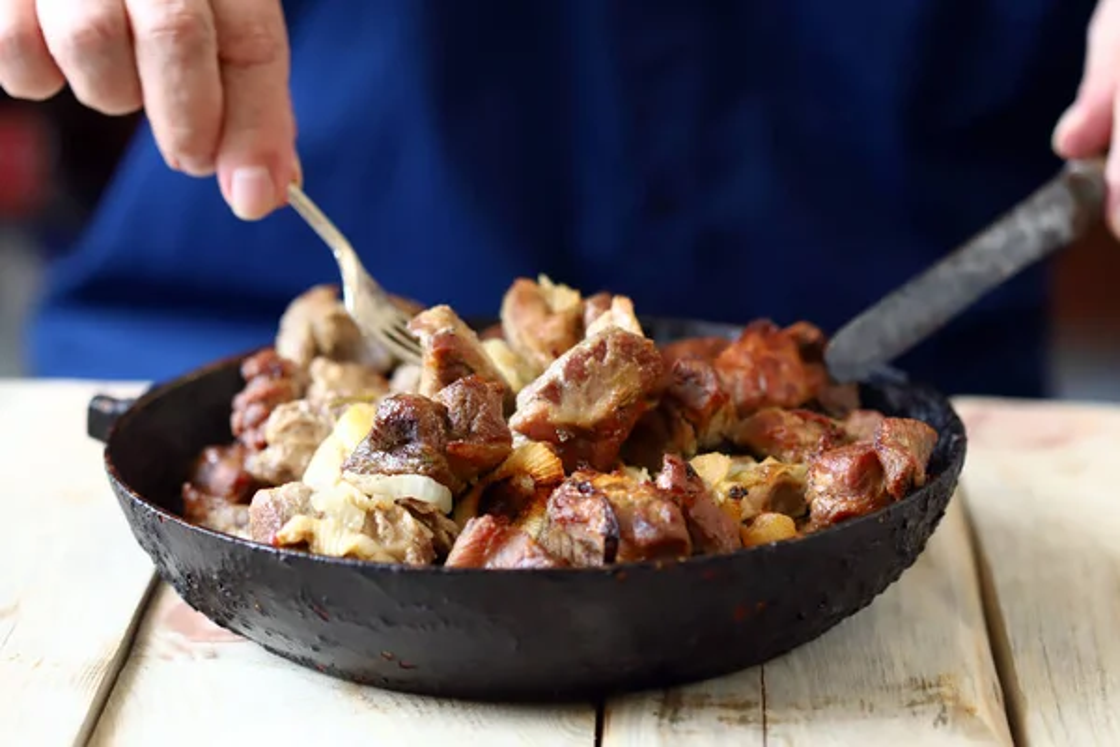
Along the viewing direction, how far away is the knife blade? 71.2 centimeters.
Along whichever side is longest, how long is the browned pork chunk at column 437, row 436? 4.6 centimeters.
Please report the distance between the lens and the cast iron skillet. 55.1 centimeters.
How wide is the knife blade where the fingers would close on it? 1.8 centimeters.
Which is more close to camera, the metal fork or the sliced onion at column 404, row 488? The sliced onion.
